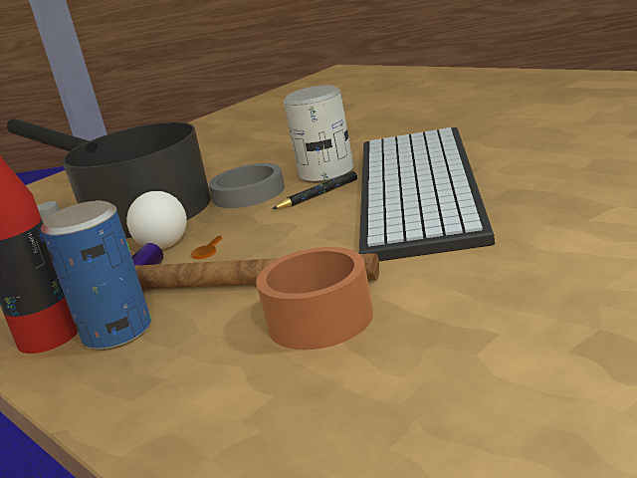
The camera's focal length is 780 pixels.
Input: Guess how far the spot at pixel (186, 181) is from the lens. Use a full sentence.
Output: In camera coordinates, the spot at pixel (186, 181) has a depth of 37.7 inches.
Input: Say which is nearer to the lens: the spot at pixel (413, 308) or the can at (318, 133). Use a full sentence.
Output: Comparing the spot at pixel (413, 308) and the can at (318, 133), the smaller distance from the camera belongs to the spot at pixel (413, 308).
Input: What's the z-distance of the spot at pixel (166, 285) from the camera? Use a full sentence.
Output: The estimated depth of the spot at pixel (166, 285) from the camera is 30.8 inches.
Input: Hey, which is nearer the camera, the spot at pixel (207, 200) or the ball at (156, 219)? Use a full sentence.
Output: Depth-wise, of the spot at pixel (207, 200) and the ball at (156, 219), the nearer is the ball at (156, 219).
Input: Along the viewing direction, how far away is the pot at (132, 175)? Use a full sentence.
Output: The picture puts the pot at (132, 175) at a depth of 36.1 inches.
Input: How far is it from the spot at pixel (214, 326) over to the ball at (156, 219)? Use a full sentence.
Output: Between the spot at pixel (214, 326) and the ball at (156, 219), the distance is 7.9 inches.
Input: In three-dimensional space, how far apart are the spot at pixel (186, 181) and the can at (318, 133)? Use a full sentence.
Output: The distance separating the spot at pixel (186, 181) and the can at (318, 133) is roughly 6.9 inches.
